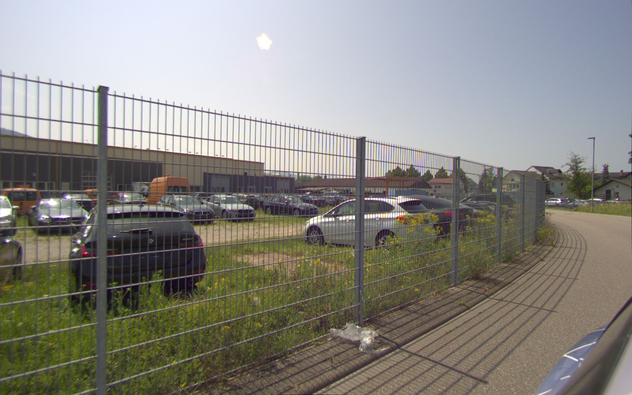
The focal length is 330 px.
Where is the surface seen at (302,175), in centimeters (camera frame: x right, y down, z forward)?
(-9, -17, 310)

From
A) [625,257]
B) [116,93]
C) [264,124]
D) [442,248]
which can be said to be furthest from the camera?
[625,257]

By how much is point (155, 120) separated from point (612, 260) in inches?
401

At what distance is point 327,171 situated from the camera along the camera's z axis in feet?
10.8

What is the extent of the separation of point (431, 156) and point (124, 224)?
407cm

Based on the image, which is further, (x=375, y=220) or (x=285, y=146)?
(x=375, y=220)

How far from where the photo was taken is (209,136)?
2497 millimetres

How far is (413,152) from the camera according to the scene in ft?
14.4

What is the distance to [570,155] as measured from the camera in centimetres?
7306

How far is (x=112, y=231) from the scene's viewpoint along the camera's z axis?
2.06 meters

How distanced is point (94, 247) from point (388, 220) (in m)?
6.71

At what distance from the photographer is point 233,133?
2590 millimetres

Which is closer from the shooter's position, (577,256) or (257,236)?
(577,256)

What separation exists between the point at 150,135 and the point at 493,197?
21.6 ft

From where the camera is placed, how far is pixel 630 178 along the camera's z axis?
7265cm

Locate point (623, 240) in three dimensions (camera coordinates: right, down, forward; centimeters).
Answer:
(1101, 158, 1154)

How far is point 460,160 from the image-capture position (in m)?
5.37

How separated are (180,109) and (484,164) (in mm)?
5768

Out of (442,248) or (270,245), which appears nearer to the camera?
(442,248)

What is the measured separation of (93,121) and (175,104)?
0.52 meters

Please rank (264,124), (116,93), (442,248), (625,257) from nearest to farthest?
(116,93)
(264,124)
(442,248)
(625,257)

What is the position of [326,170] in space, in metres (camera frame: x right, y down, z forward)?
(0.14, -0.22, 3.23)

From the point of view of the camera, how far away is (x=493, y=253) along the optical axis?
7.65 metres
